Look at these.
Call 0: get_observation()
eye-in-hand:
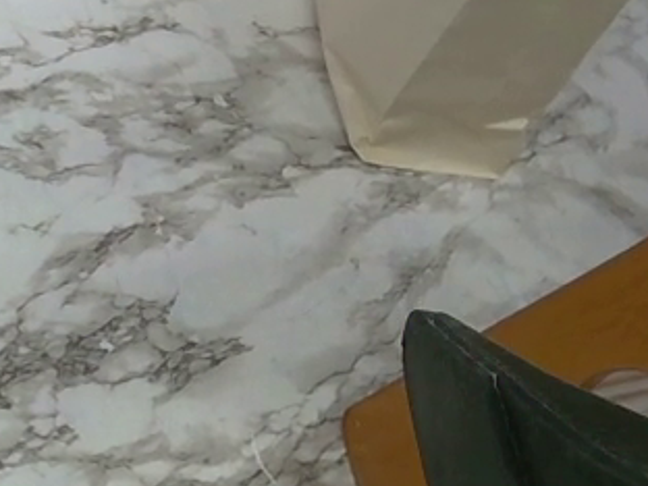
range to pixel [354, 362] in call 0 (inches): 21
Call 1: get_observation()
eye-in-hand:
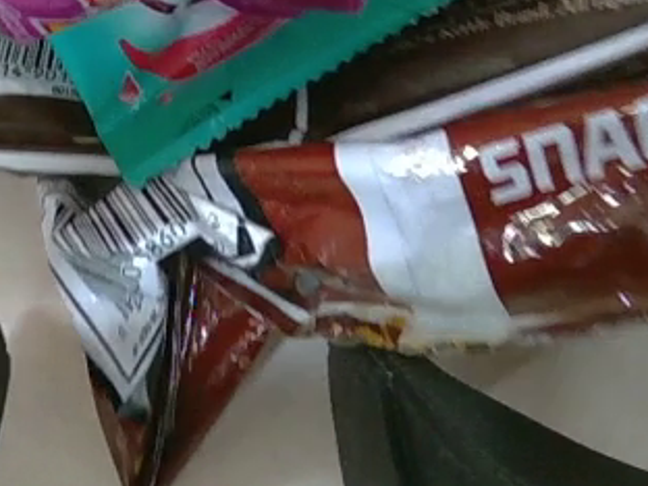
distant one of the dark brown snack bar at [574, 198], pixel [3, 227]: pixel [3, 227]
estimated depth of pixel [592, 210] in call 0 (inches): 27
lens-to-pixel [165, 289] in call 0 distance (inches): 20
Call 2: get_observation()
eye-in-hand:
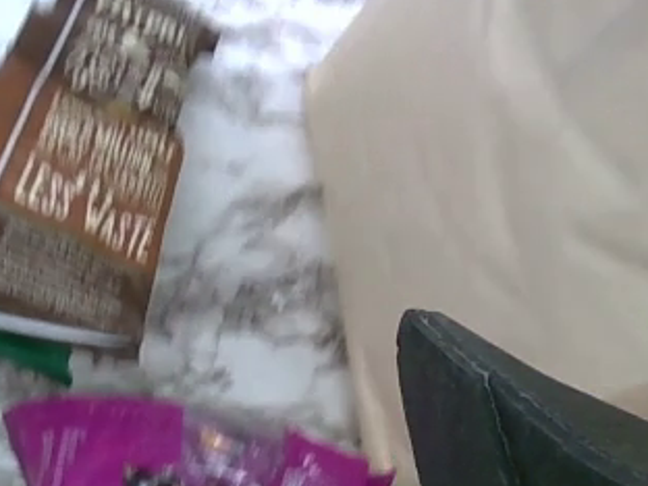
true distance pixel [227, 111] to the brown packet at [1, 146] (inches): 8
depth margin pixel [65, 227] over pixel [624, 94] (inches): 3
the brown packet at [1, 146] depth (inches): 13
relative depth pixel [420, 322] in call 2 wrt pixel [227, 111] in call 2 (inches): -14
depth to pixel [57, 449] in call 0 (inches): 17
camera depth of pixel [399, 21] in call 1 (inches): 5
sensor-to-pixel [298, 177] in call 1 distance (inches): 5
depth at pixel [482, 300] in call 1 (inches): 4
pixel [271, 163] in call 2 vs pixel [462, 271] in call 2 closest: pixel [462, 271] in call 2
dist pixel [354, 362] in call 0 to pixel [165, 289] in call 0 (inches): 5
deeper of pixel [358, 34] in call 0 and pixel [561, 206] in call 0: pixel [561, 206] in call 0
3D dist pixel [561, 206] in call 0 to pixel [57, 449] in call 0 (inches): 17
